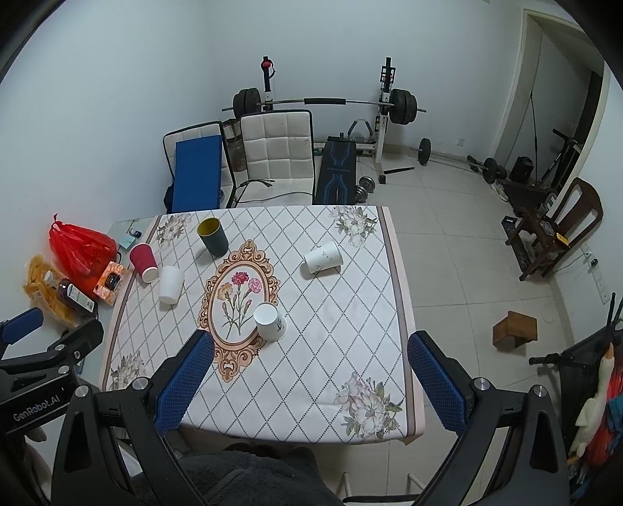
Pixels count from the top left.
can see the table ... Y
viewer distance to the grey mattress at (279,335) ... no grey mattress in view
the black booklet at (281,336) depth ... no black booklet visible
